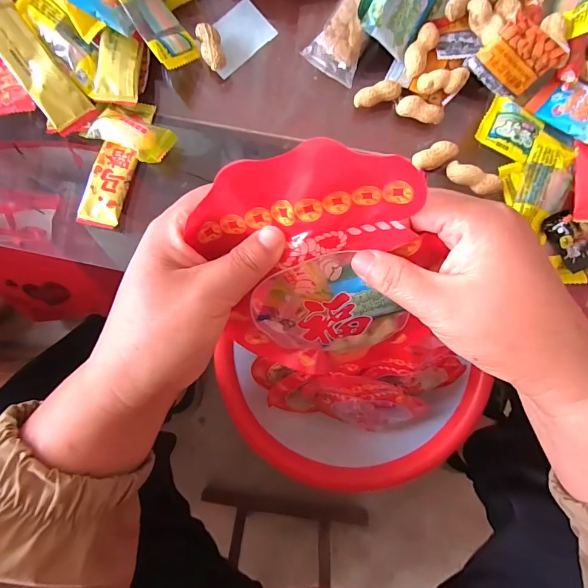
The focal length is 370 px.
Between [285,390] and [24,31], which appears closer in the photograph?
[24,31]

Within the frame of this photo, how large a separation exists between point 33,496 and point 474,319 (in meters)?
0.235

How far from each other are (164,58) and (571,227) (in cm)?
32.0

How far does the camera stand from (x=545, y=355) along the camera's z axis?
0.577 feet

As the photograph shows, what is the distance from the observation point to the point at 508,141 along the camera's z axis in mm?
277

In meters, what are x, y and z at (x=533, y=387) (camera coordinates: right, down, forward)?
(0.117, 0.046, 0.189)

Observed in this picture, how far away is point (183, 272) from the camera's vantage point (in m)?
0.187

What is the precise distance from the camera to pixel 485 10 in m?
0.257

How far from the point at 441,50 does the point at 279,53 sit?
0.410 feet

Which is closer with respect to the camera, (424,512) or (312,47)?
(312,47)

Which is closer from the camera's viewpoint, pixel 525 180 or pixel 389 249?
pixel 389 249

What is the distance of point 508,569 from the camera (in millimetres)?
344

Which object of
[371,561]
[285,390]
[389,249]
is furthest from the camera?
[371,561]

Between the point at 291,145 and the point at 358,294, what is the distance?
0.144 metres

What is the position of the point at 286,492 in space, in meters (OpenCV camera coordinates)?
(-0.017, 0.404, 0.773)

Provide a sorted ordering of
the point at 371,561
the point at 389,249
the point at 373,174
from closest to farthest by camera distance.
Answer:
the point at 373,174, the point at 389,249, the point at 371,561

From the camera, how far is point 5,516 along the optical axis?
178 mm

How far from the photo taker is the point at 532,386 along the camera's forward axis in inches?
7.42

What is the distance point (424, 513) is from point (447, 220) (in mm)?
773

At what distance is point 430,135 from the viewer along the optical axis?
29.6cm

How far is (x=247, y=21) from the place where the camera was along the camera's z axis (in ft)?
0.953

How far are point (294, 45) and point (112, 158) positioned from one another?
0.565ft

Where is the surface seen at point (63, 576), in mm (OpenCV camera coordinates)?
(-114, 139, 184)
